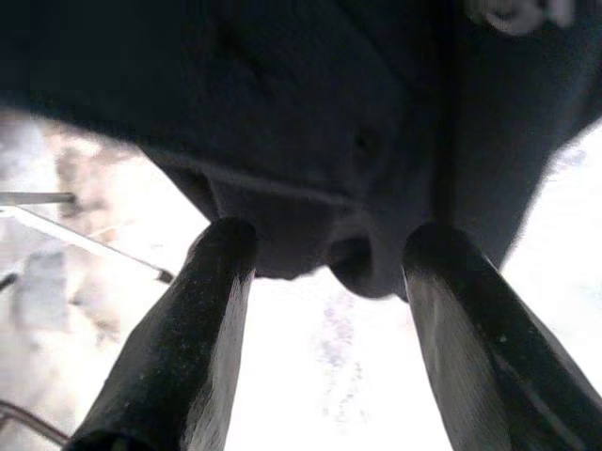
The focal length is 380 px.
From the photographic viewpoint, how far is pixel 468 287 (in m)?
0.069

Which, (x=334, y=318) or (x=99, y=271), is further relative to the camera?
(x=99, y=271)

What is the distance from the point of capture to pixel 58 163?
1.087 metres

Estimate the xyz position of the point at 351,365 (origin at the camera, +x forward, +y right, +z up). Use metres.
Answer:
(0.683, 0.097, -0.254)

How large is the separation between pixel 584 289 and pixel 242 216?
0.658m

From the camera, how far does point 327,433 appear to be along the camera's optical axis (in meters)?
0.669

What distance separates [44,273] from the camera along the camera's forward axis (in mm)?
976

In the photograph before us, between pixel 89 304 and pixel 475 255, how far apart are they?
0.999 metres

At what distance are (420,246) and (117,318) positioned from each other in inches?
36.16

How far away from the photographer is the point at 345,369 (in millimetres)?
685

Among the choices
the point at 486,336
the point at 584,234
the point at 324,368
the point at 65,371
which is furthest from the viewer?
the point at 65,371

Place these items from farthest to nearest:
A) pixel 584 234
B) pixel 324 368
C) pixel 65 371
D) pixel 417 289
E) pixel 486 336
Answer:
pixel 65 371 > pixel 324 368 > pixel 584 234 > pixel 417 289 > pixel 486 336

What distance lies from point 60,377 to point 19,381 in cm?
13.4

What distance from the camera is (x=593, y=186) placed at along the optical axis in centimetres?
59.8

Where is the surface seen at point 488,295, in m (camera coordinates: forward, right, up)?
(0.066, 0.034, -0.012)

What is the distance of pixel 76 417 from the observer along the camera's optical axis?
2.755 ft

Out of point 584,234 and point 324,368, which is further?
point 324,368

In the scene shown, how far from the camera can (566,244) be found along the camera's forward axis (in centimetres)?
59.1

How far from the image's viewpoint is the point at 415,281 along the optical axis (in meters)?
0.089

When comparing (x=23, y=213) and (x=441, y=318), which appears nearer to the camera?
(x=441, y=318)

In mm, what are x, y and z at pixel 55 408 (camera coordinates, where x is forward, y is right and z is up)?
(864, -560, -420)

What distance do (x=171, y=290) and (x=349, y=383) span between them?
2.224 ft
